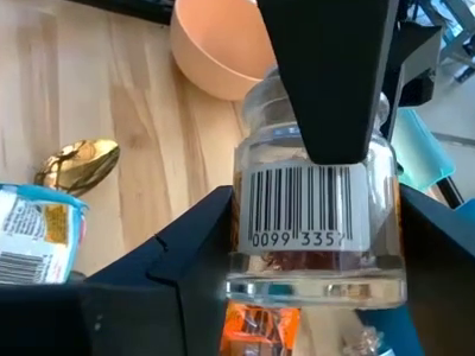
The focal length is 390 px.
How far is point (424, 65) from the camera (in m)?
0.153
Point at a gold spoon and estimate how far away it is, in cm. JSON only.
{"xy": [75, 170], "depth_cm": 29.0}
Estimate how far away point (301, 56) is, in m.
0.080
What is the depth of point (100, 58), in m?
0.394
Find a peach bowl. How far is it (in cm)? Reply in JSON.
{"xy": [223, 25], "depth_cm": 48.6}
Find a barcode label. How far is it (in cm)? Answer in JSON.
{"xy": [304, 208], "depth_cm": 7.8}
